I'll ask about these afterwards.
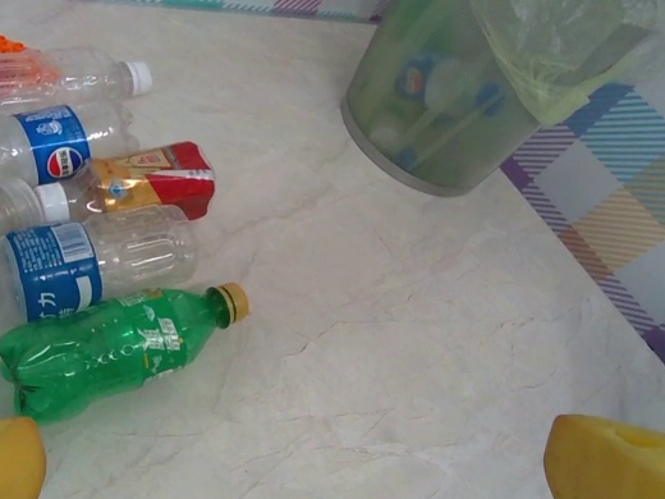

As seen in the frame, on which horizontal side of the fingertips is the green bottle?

left

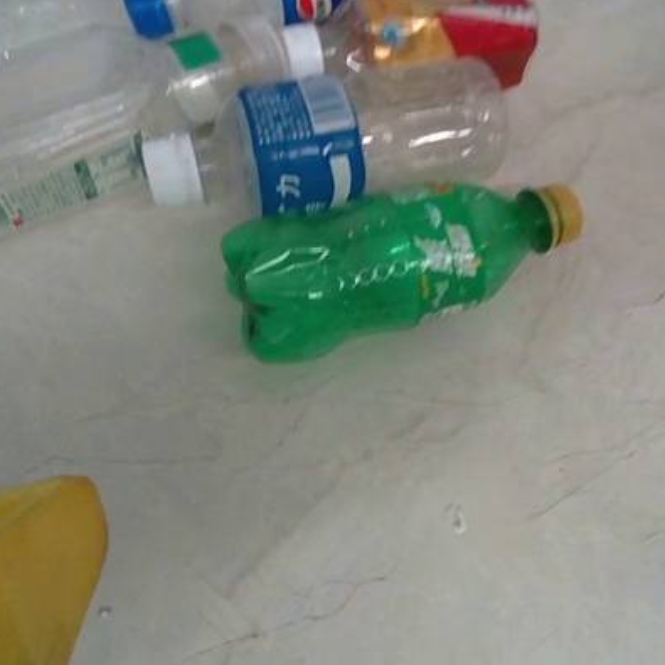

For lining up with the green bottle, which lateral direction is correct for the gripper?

left

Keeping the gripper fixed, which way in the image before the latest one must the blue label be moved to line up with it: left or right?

right

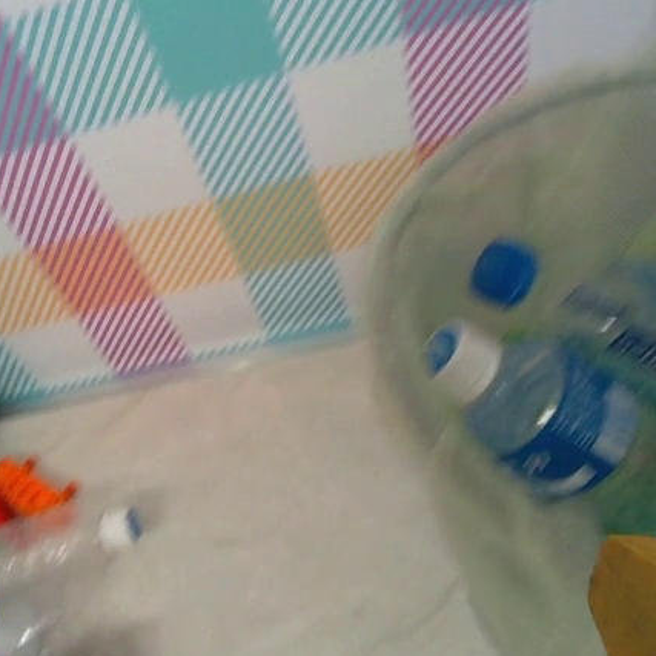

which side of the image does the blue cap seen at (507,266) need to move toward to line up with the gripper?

left

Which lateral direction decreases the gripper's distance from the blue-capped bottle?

right

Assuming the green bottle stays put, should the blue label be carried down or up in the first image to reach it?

down

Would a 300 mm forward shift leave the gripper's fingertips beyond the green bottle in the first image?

Yes.

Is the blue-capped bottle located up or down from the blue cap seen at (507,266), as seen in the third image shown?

down

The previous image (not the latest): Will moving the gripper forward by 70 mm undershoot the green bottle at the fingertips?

Yes.

